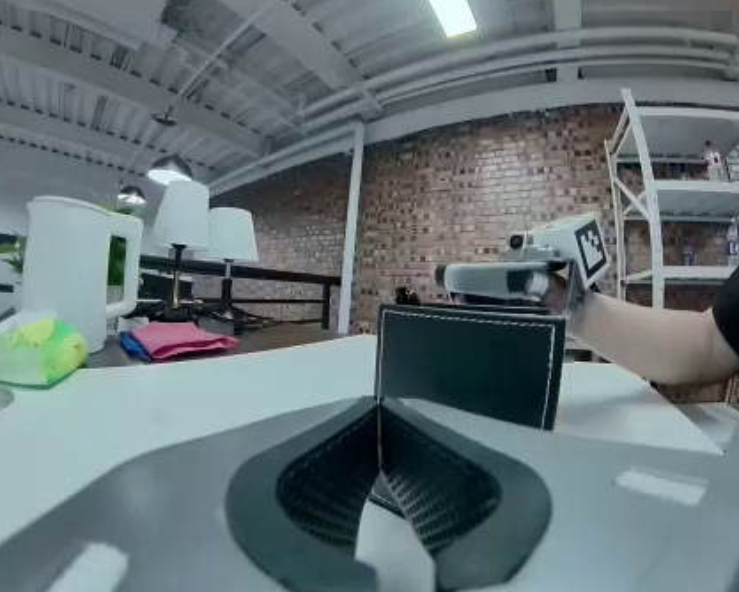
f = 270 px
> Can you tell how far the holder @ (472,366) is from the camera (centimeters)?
16.4 cm or so.
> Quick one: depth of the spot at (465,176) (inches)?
Somewhere near 85.2 in.
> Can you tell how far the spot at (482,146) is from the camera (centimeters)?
Estimated at 206.1 cm.
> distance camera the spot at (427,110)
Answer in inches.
About 91.1 in from the camera.
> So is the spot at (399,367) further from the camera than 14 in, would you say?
No.
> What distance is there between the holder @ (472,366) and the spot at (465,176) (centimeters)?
roughly 242.2 cm
